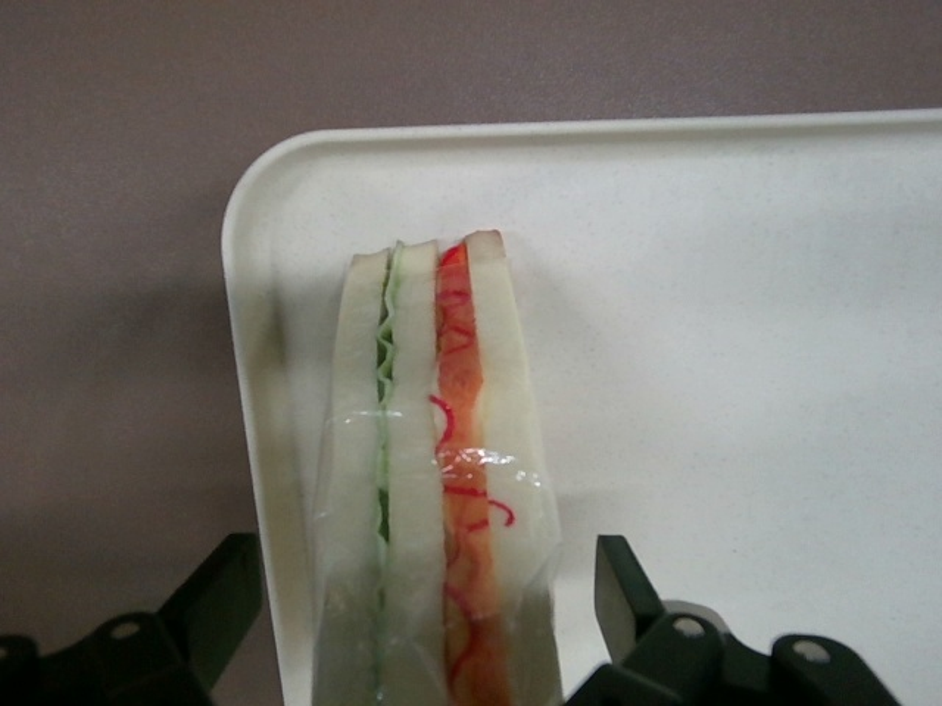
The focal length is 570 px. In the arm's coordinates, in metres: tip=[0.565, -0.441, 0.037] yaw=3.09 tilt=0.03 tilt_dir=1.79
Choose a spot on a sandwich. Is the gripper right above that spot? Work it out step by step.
Sandwich: pixel (434, 487)
Where the gripper would land: (432, 543)
Gap right in the picture ~ 0.003 m
Gap up in the picture ~ 0.031 m
Picture right, in the arm's axes = (cos(yaw), sin(yaw)) = (cos(3.09), sin(3.09)) = (-0.999, 0.052)
Picture up, in the arm's axes = (-sin(yaw), cos(yaw)) = (-0.052, -0.999)
Move = gap right * picture right + gap up * picture up = 0.003 * (-0.999, 0.052) + 0.031 * (-0.052, -0.999) = (-0.005, -0.031) m
New position = tip + move = (0.565, -0.441) + (-0.005, -0.031) = (0.560, -0.472) m
Distance to move = sqrt((-0.005)**2 + (-0.031)**2) = 0.031 m
Lined up (within 0.02 m)? 0.031 >= 0.02, so no
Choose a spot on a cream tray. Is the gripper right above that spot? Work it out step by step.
Cream tray: pixel (707, 325)
Where the gripper would land: (432, 543)
Gap right in the picture ~ 0.088 m
Gap up in the picture ~ 0.059 m
Picture right, in the arm's axes = (cos(yaw), sin(yaw)) = (cos(3.09), sin(3.09)) = (-0.999, 0.052)
Picture up, in the arm's axes = (-sin(yaw), cos(yaw)) = (-0.052, -0.999)
Move = gap right * picture right + gap up * picture up = 0.088 * (-0.999, 0.052) + 0.059 * (-0.052, -0.999) = (-0.091, -0.054) m
New position = tip + move = (0.565, -0.441) + (-0.091, -0.054) = (0.474, -0.495) m
Distance to move = sqrt((-0.091)**2 + (-0.054)**2) = 0.106 m
Lined up (within 0.02 m)? 0.106 >= 0.02, so no
